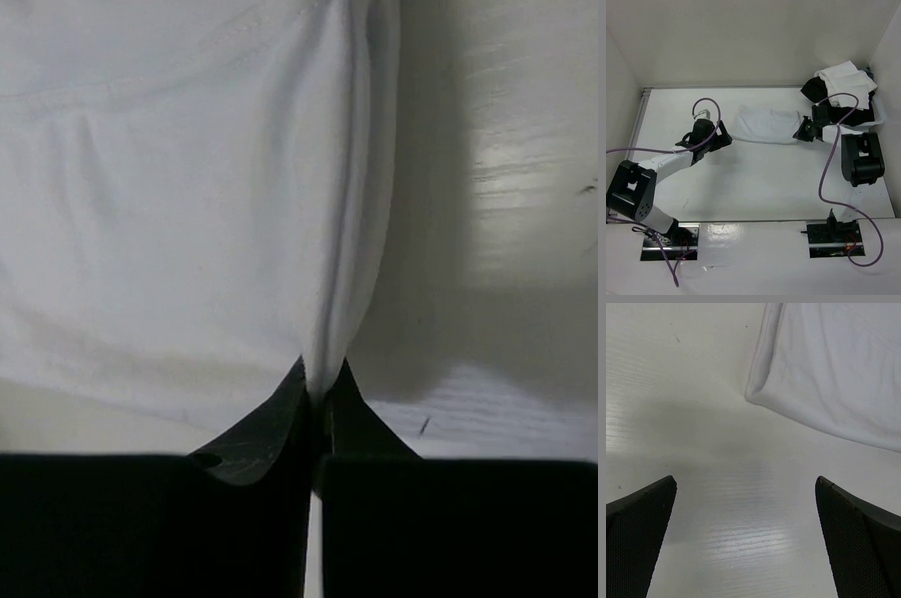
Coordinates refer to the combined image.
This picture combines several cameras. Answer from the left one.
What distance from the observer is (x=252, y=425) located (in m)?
0.09

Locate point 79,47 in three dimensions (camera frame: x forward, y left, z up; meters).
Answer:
(0.191, 0.078, 0.090)

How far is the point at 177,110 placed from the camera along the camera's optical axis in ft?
0.57

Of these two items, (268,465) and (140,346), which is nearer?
(268,465)

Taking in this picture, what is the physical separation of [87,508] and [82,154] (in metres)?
0.20

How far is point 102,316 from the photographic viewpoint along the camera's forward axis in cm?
23.2

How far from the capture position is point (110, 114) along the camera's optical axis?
0.631ft

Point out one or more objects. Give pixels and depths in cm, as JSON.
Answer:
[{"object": "clothing", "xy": [176, 182], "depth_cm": 18.5}]

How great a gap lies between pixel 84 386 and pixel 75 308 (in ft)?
0.12

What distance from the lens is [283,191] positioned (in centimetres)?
16.0

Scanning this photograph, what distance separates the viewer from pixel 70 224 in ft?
0.74

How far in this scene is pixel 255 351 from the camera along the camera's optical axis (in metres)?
0.19

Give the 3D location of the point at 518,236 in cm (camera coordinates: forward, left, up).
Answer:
(12.6, -5.5, 1.6)

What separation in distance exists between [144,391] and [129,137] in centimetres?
10.5

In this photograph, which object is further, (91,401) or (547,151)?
(91,401)

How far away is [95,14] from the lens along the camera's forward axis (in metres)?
0.18

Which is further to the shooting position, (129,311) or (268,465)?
(129,311)
